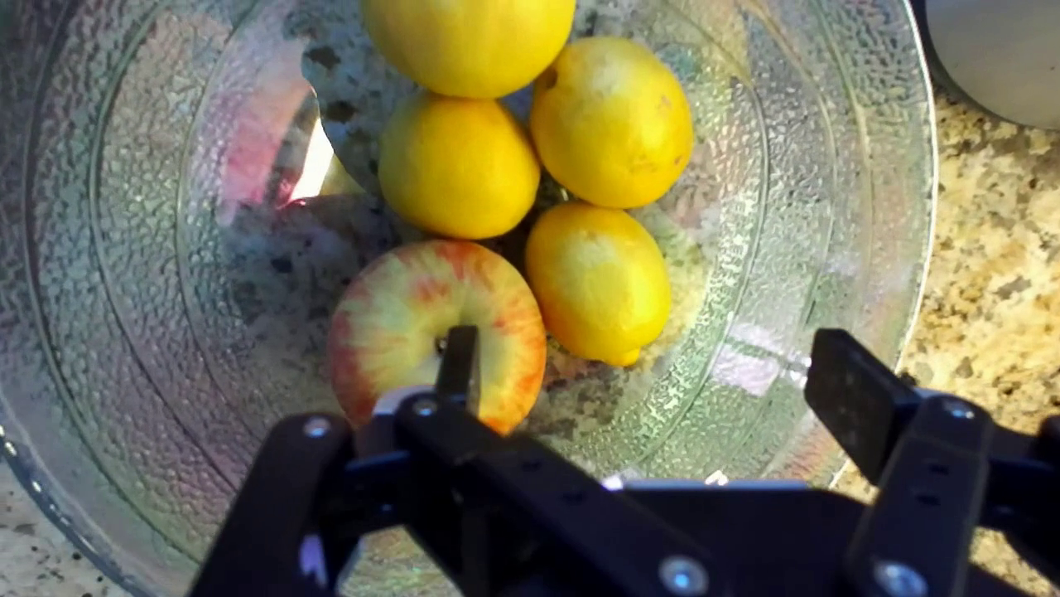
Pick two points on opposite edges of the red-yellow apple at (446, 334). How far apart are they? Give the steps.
Actual size: about 7.5 cm
Edge pixels: (331, 328), (545, 340)
Apparent size = sqrt((545 - 331)^2 + (340 - 328)^2) = 214 px
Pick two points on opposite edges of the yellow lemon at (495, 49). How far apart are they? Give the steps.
Actual size: about 5.8 cm
Edge pixels: (378, 49), (560, 49)
Apparent size = 560 - 378 = 182 px
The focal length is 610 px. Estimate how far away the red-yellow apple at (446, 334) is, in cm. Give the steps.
Depth = focal length * actual size / apparent size = 610 * 7.5 / 214 = 21.4 cm
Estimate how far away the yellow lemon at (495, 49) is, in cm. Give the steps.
Depth = focal length * actual size / apparent size = 610 * 5.8 / 182 = 19.4 cm
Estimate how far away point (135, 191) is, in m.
0.198
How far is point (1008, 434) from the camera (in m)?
0.118
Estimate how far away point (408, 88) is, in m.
0.254
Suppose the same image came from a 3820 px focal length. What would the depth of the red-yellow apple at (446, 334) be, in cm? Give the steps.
Depth = focal length * actual size / apparent size = 3820 * 7.5 / 214 = 133.9 cm
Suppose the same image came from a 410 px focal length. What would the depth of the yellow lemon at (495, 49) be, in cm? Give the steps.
Depth = focal length * actual size / apparent size = 410 * 5.8 / 182 = 13.1 cm
